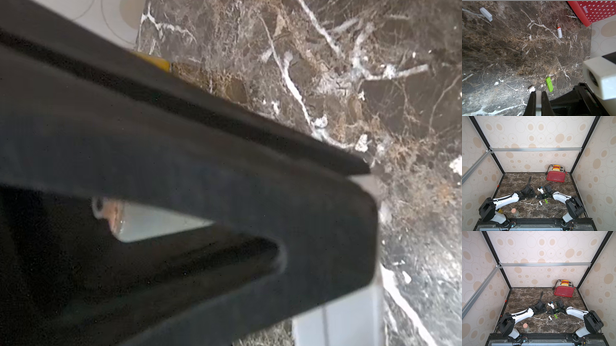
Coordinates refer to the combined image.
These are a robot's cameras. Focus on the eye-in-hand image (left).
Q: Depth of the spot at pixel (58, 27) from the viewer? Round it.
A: The camera is 8 cm from the spot at pixel (58, 27).
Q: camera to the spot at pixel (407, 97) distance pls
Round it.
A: Close to 19 cm.
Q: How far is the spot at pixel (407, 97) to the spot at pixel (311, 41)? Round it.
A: The distance is about 9 cm.
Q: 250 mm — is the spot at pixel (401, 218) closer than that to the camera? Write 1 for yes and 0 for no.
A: 1
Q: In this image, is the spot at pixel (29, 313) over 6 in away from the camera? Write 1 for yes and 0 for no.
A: 0
